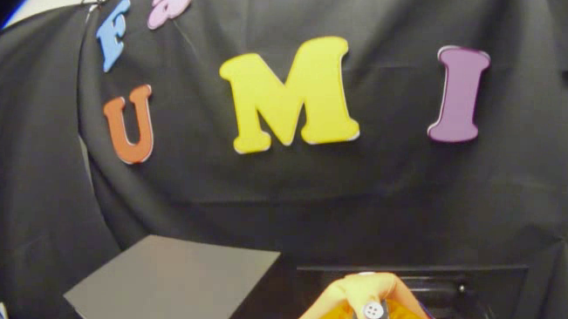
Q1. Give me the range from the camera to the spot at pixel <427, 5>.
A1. 552 mm

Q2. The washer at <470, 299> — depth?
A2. 297 mm

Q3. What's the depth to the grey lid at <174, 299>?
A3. 352 mm

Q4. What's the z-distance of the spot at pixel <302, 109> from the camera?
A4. 722 mm

